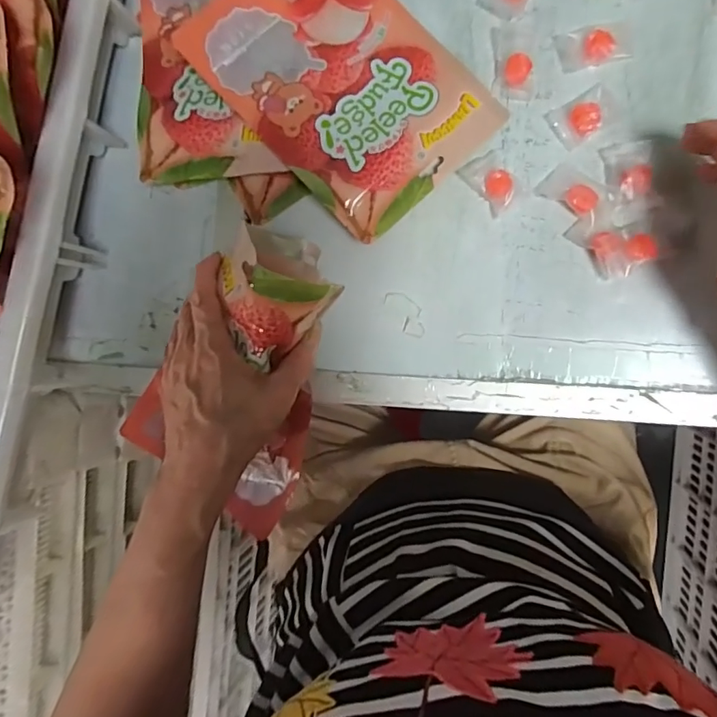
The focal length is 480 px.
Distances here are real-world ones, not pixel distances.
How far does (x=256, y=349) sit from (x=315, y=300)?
47 millimetres

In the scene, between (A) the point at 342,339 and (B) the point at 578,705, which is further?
(A) the point at 342,339

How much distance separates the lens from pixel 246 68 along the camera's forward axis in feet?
1.186

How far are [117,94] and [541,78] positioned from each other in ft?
1.209

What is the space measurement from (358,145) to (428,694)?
0.338 metres

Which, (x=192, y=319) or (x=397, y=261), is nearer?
(x=192, y=319)

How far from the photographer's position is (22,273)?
37.1cm

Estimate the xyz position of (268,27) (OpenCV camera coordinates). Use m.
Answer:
(-0.070, -0.264, 0.361)

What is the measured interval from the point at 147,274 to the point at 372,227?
0.692 ft

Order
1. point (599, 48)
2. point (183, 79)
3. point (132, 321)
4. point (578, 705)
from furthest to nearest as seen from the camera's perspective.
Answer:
1. point (132, 321)
2. point (183, 79)
3. point (599, 48)
4. point (578, 705)

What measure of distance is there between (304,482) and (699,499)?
80.8 cm

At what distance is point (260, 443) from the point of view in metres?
0.325

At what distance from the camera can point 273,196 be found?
1.306 ft

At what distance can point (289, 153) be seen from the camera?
36.2cm

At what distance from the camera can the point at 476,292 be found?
1.197 feet

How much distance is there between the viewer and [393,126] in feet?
1.148

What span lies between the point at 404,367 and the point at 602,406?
153mm

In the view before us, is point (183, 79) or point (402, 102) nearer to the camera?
point (402, 102)

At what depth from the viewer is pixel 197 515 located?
1.011ft

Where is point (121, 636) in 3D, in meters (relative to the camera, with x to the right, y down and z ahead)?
(-0.125, 0.145, 0.304)

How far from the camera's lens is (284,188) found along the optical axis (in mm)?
396

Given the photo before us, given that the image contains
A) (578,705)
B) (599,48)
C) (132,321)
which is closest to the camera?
(578,705)

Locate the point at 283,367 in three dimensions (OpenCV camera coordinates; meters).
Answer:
(-0.047, 0.001, 0.332)
